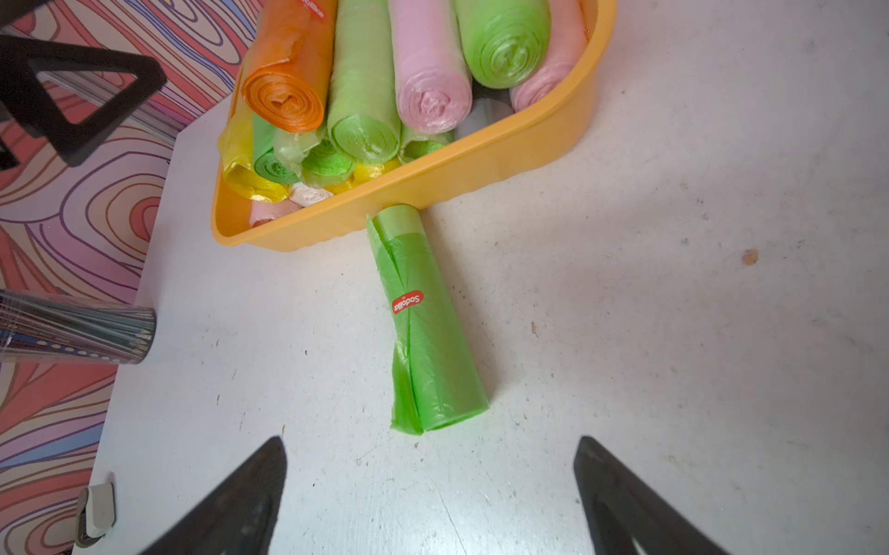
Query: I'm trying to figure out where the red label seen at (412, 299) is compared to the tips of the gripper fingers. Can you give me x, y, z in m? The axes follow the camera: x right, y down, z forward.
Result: [-0.012, -0.037, 0.113]
